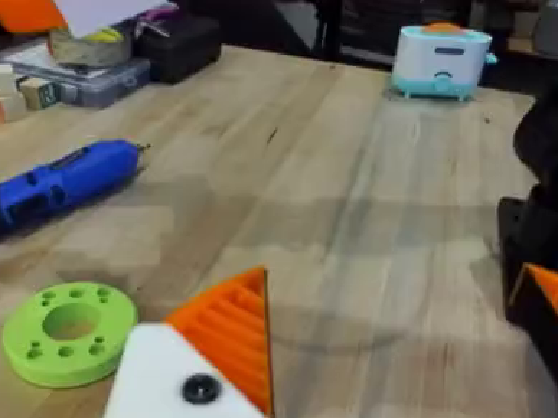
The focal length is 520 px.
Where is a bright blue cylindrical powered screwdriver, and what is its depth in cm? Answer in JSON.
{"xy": [94, 170], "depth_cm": 50.0}
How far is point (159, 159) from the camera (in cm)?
59.8
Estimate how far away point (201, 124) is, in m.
0.68
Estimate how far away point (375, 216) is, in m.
0.54
